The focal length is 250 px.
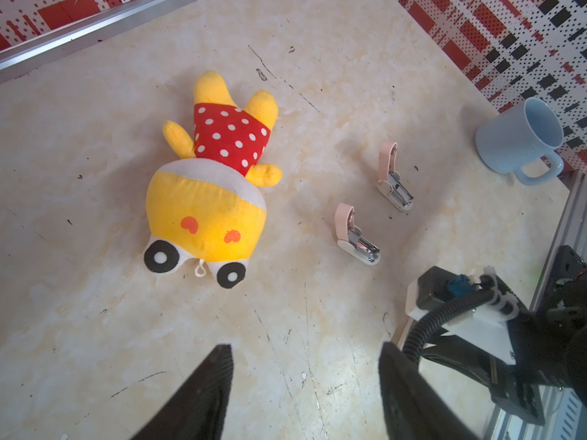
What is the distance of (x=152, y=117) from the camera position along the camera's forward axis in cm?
32.3

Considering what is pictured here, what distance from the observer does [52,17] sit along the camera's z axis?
0.335 metres

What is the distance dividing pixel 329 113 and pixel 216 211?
0.256 m

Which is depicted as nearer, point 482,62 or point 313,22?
point 313,22

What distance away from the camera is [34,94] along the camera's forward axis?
11.69 inches

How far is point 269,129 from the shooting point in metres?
0.306

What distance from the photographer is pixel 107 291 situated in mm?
266

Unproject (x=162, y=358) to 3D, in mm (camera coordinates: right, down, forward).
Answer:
(-134, 133, 263)

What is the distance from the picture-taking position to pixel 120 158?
0.989 feet

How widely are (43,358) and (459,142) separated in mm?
638

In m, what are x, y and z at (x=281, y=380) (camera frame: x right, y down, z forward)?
(-0.013, 0.170, 0.283)

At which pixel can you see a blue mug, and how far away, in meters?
(520, 137), 0.393 meters

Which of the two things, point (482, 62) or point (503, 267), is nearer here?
point (503, 267)

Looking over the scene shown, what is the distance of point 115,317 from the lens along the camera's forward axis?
26.2cm

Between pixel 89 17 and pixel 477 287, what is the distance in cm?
55.8

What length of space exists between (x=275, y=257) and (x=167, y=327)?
0.442ft

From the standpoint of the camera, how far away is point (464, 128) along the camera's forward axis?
18.35 inches

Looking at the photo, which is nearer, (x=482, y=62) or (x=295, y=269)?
(x=295, y=269)
